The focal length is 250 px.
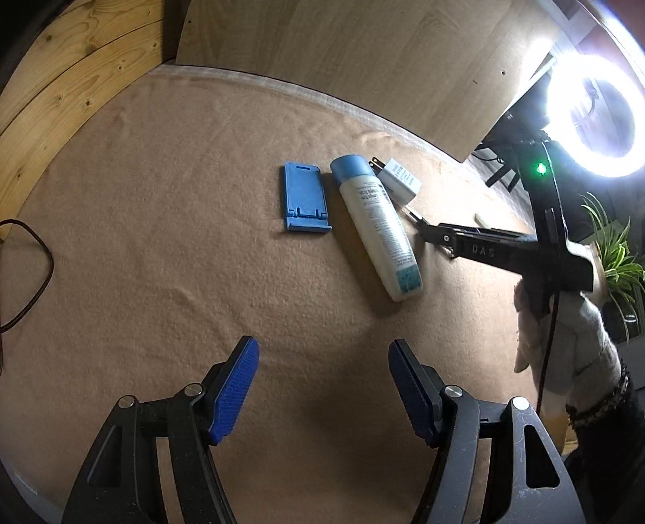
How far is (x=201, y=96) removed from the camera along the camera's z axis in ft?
0.81

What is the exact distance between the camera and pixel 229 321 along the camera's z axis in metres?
0.17

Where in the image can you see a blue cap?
(350, 168)

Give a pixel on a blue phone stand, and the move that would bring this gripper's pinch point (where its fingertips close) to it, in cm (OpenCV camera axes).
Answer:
(304, 196), offset (-1.7, -10.7, 9.4)

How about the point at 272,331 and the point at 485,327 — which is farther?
the point at 485,327

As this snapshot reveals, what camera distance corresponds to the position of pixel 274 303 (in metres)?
0.19

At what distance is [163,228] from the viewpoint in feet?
0.58

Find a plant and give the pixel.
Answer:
(616, 257)

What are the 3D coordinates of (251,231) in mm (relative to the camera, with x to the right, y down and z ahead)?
(-60, -36, 203)

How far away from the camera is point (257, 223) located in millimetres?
208

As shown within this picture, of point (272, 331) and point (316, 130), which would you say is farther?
point (316, 130)

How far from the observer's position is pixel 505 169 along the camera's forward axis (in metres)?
0.40

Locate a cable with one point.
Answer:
(52, 264)

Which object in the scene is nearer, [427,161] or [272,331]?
[272,331]

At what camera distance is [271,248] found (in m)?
0.20

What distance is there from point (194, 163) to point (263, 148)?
0.254 feet

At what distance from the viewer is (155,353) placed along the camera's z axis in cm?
14.2

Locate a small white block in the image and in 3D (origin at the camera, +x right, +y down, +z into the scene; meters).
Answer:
(482, 220), at (0.264, -0.088, 0.344)

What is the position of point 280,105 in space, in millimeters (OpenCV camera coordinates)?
(-58, -232, 283)

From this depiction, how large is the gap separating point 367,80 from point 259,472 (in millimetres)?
514

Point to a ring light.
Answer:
[592, 116]

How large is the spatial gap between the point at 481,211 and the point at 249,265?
383 millimetres

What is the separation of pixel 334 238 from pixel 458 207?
0.772ft
